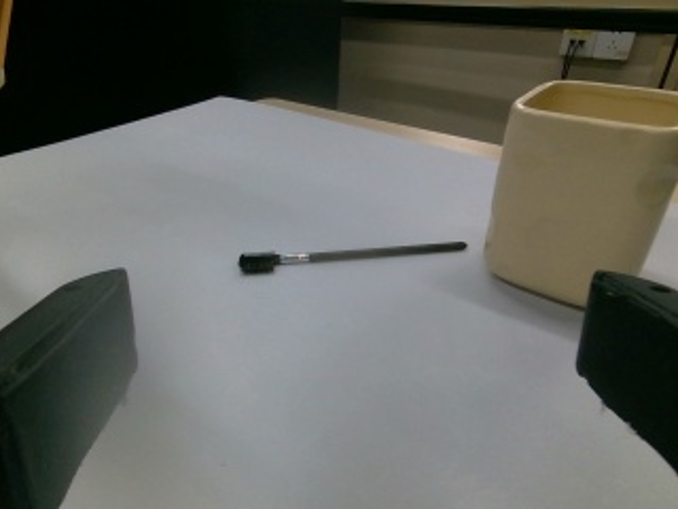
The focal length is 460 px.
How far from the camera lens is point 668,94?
10.45 inches

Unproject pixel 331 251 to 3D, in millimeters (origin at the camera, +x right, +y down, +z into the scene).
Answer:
(-6, -2, 337)

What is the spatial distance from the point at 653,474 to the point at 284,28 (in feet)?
4.03

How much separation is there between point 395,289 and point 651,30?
958mm

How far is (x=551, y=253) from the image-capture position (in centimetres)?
26.4

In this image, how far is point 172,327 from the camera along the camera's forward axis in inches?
10.52

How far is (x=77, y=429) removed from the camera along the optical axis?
65mm

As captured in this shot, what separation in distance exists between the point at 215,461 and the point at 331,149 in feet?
1.25

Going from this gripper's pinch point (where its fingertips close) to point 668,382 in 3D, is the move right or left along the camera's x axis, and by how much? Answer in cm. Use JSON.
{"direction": "right", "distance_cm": 4.8}

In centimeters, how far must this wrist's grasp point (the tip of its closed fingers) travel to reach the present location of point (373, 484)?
11.6

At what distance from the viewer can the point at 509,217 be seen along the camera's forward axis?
0.27 meters

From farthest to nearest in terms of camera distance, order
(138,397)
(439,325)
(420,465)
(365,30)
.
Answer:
(365,30) > (439,325) > (138,397) > (420,465)

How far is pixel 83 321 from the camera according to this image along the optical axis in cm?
6.6

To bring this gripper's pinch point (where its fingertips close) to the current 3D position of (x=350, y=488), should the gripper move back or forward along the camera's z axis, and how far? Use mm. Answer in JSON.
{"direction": "forward", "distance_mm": 74}

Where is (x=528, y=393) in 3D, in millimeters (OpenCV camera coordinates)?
(91, 67, 227)

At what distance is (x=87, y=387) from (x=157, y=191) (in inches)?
15.30

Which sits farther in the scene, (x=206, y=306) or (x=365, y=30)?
(x=365, y=30)

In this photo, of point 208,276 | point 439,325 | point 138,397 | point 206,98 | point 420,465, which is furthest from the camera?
point 206,98

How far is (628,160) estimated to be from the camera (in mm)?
222

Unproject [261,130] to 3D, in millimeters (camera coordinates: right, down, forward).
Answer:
(-98, -156, 573)

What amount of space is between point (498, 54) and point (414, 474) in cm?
148.3

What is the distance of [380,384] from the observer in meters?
0.23

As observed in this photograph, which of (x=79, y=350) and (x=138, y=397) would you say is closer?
(x=79, y=350)

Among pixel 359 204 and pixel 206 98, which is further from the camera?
pixel 206 98

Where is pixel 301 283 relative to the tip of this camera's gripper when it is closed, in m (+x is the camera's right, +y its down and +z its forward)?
(-0.027, 0.013, 0.192)

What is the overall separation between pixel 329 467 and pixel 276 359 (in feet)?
0.23

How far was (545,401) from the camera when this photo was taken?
0.733 ft
